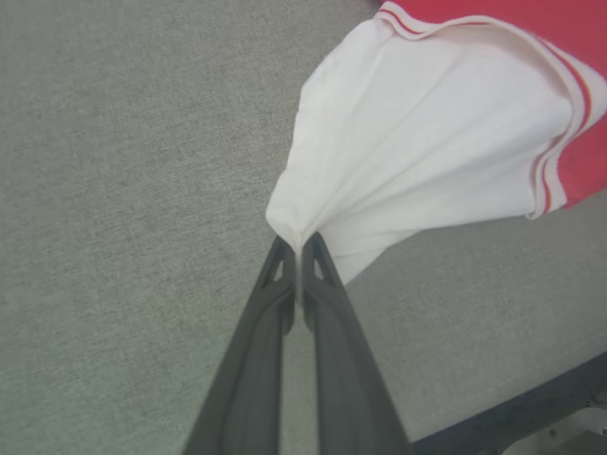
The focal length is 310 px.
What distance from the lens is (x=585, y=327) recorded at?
16.7 cm

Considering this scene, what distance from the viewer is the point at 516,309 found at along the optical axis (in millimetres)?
164

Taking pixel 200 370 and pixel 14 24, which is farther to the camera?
pixel 14 24

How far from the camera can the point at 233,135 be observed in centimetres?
17.2

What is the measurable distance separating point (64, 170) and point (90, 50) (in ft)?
0.269

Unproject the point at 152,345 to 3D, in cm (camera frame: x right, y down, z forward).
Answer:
(-7.4, 5.8, 15.5)

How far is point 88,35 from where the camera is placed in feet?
0.634

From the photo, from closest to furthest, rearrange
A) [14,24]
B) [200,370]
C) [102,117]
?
[200,370], [102,117], [14,24]

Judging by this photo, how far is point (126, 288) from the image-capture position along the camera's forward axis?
0.522ft

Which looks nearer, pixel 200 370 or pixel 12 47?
pixel 200 370

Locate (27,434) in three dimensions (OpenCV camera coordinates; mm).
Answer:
(-136, 102, 149)

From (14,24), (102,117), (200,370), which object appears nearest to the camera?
(200,370)

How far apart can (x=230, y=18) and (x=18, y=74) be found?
0.140 meters

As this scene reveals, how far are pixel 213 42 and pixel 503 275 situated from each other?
217 mm

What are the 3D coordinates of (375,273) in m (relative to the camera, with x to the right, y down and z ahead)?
(0.037, 0.024, 0.162)

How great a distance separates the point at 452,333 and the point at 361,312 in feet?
0.163

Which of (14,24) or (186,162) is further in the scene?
(14,24)

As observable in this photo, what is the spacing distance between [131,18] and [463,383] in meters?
0.295

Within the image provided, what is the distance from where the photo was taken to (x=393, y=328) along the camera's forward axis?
0.160 metres

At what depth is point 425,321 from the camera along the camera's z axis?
0.530 feet

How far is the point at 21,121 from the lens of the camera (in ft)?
0.591

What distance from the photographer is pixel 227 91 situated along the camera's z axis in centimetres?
17.8

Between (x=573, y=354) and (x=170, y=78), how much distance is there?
0.924ft
